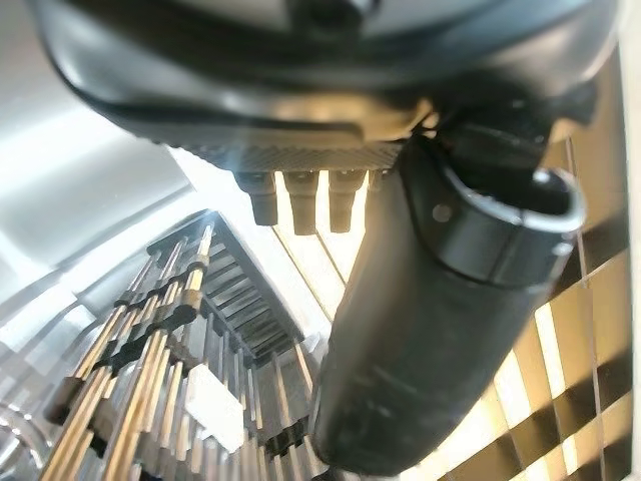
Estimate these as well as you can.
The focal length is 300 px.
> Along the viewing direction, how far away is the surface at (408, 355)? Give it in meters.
About 0.06 m.
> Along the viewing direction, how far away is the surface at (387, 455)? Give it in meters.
About 0.07 m.
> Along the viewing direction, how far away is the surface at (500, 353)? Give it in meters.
About 0.06 m.
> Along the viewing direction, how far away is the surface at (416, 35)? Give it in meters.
About 0.04 m.
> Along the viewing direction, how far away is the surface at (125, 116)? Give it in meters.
About 0.05 m.
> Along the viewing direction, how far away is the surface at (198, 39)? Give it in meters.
About 0.04 m.
